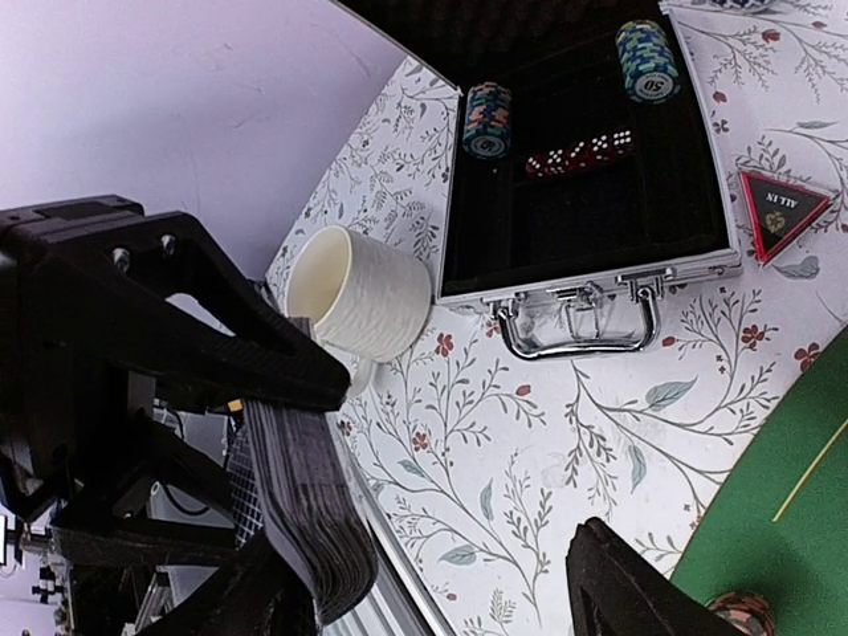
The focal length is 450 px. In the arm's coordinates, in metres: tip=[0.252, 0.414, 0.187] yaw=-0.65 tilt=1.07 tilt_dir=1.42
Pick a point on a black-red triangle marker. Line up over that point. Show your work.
Black-red triangle marker: pixel (782, 208)
Where the gripper would land: (645, 507)
Offset right in the image ≈ 0.120 m
Offset up in the image ≈ 0.141 m
Image right, in the arm's axes = (cos(yaw), sin(yaw)) = (cos(-0.65), sin(-0.65)) = (0.796, -0.605)
Image up, in the arm's axes = (-sin(yaw), cos(yaw)) = (0.605, 0.796)
Move = offset right · image right + offset up · image up = 0.120 · (0.796, -0.605) + 0.141 · (0.605, 0.796) = (0.181, 0.040) m
Goal = tip + move = (0.252, 0.414) + (0.181, 0.040) = (0.433, 0.454) m
Distance to move = √(0.181² + 0.040²) = 0.185 m
Lined up to begin with (within 0.02 m)? 0.185 ≥ 0.02, so no
